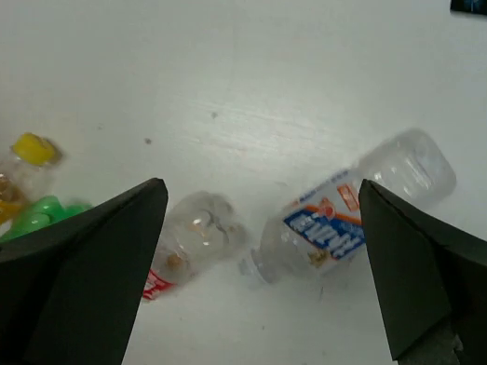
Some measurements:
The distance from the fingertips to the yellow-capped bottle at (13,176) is 35.0 centimeters.
